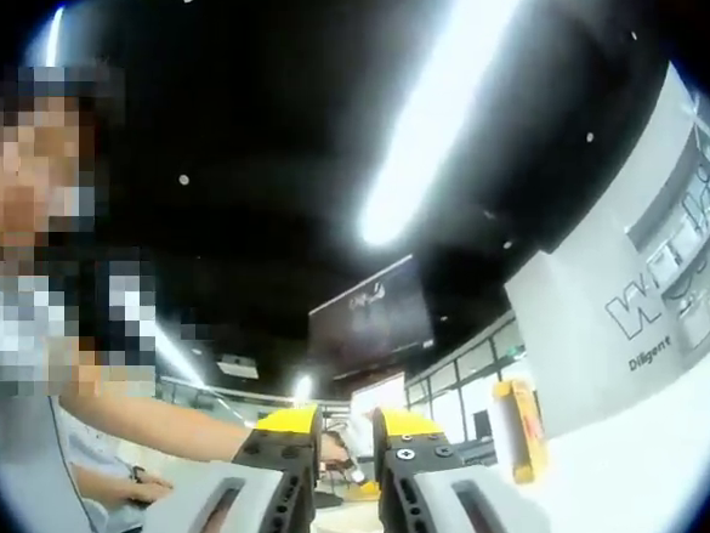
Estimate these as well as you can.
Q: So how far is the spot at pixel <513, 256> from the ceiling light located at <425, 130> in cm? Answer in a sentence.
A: The Euclidean distance from the spot at pixel <513, 256> to the ceiling light located at <425, 130> measures 211 cm.
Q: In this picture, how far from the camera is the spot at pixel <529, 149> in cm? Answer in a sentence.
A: The z-distance from the camera to the spot at pixel <529, 149> is 185 cm.
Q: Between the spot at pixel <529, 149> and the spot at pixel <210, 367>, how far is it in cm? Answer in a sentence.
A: distance from the spot at pixel <210, 367> to the spot at pixel <529, 149> is roughly 630 cm
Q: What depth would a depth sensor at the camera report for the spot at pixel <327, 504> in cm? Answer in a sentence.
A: The depth of the spot at pixel <327, 504> is 36 cm.
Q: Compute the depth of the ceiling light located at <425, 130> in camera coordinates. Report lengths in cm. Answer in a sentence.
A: Looking through the camera, the ceiling light located at <425, 130> is about 156 cm away.
